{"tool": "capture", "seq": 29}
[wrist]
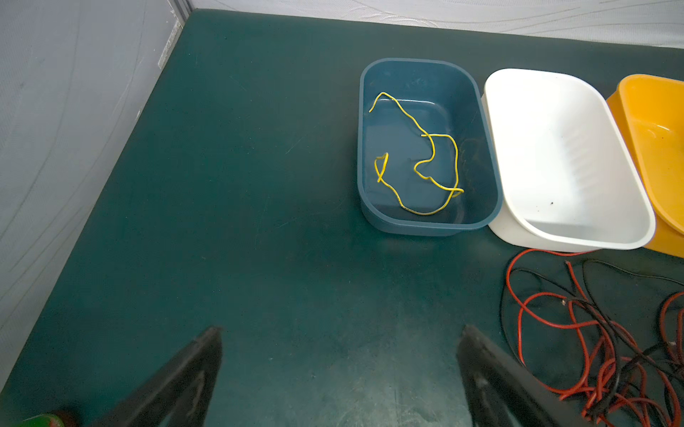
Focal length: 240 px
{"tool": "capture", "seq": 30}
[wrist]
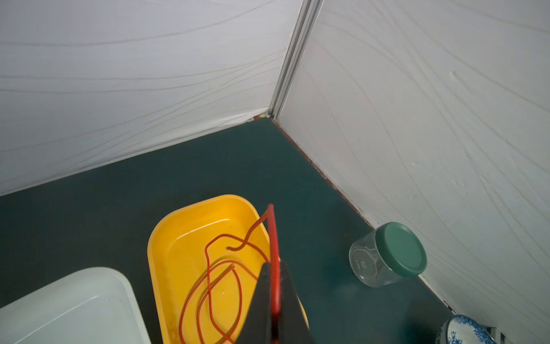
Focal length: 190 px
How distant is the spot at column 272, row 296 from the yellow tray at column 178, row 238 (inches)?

12.2 in

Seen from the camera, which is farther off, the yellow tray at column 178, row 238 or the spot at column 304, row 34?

the spot at column 304, row 34

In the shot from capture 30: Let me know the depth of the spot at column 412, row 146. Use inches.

15.8 in

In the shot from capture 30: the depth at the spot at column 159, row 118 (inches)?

16.1 in

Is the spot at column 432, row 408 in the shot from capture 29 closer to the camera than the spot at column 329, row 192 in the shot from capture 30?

yes

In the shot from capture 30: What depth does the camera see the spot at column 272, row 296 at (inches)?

2.8 in

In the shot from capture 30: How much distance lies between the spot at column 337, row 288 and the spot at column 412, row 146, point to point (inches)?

12.1 in

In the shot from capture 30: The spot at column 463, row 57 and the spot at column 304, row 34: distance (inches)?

12.5 in

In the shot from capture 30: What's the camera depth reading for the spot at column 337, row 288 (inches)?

14.3 in

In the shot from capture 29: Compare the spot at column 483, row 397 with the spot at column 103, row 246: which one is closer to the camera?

the spot at column 483, row 397

